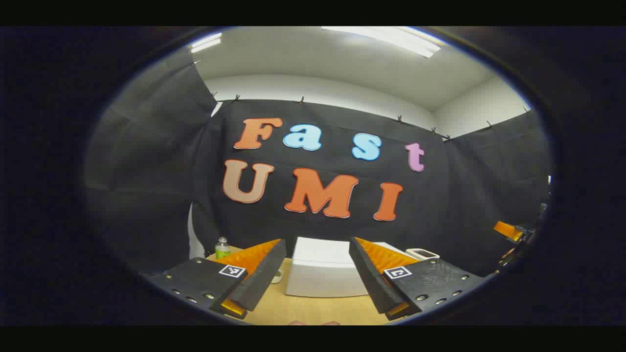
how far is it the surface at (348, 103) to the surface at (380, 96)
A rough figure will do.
507 mm.
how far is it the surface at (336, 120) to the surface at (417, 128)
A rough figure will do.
772 mm.
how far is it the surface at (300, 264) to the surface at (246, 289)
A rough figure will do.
393 mm.
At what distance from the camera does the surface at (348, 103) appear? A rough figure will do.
1560 mm.
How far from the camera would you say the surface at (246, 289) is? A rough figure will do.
60 mm.
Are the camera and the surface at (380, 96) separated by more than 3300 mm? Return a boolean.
False
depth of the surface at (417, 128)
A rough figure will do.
1101 mm.
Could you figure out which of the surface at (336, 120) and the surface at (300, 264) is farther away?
The surface at (336, 120).
